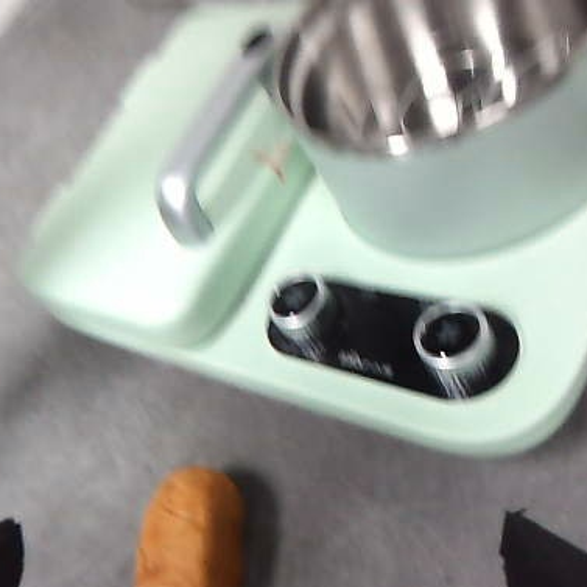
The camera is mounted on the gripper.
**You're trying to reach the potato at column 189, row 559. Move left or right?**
left

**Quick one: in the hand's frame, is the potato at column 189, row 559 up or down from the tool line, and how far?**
142 mm down

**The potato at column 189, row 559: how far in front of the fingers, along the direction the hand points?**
about 188 mm

